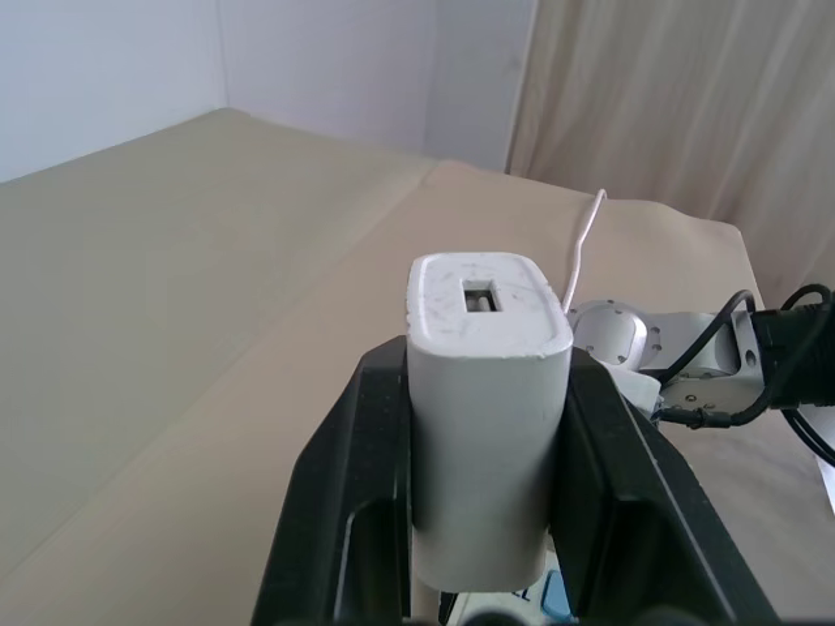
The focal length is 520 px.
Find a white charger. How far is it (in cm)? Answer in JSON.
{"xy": [485, 391], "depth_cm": 6.6}
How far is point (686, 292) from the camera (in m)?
0.531
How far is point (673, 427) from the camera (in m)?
0.372
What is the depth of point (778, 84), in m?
1.262
